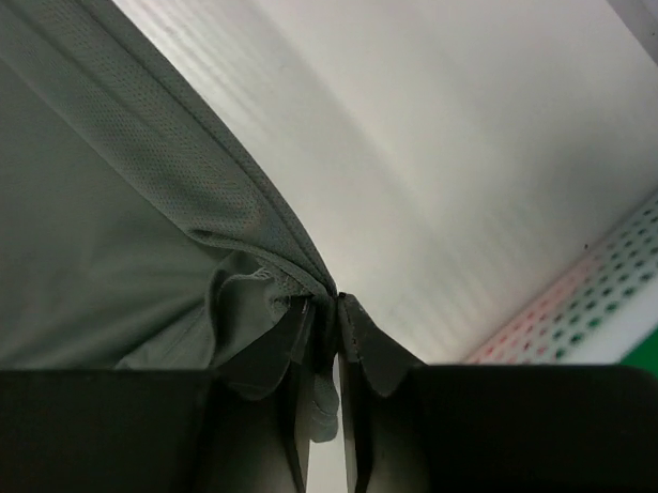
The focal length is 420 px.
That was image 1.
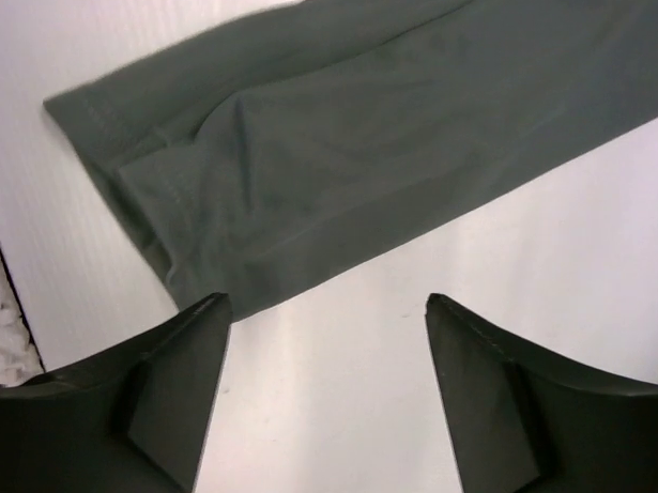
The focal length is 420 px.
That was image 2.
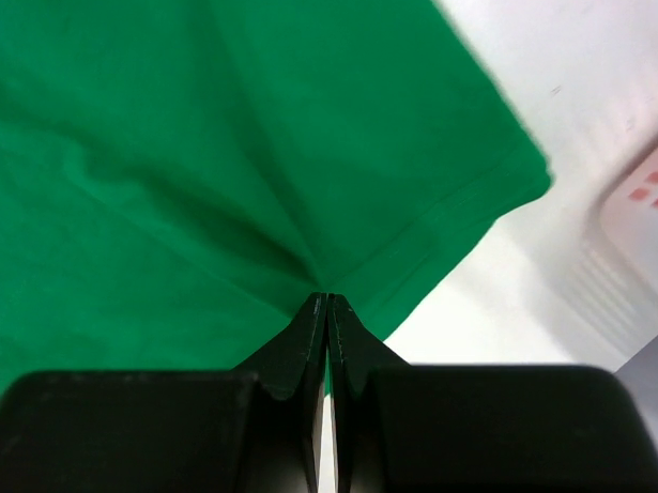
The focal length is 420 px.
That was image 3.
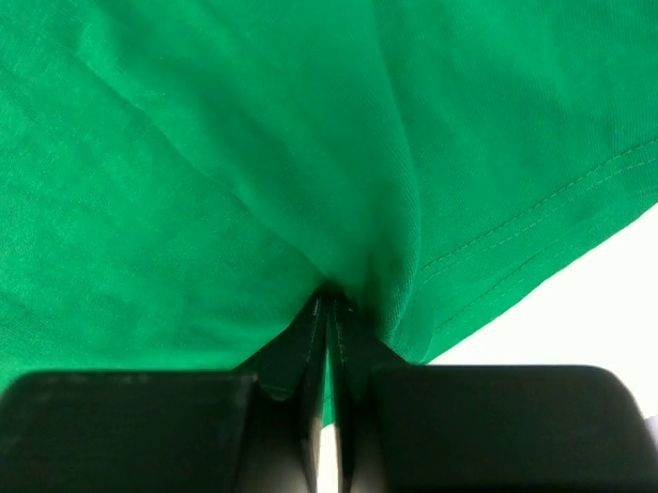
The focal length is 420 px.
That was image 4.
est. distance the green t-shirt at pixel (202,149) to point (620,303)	7.4 in.
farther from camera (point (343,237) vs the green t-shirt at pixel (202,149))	Point (343,237).
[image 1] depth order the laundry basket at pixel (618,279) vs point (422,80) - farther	Point (422,80).
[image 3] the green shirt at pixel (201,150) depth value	5.9 in.
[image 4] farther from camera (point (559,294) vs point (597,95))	Point (559,294).
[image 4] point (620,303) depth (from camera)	7.4 in.
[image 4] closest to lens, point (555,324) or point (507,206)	Point (507,206).
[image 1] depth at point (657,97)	10.4 in.
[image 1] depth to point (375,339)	3.8 in.
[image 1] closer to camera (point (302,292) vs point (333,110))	Point (302,292).
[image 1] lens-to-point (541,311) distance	8.7 in.
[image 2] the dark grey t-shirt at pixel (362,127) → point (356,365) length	6.4 in.
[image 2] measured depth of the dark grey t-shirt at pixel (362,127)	9.0 in.
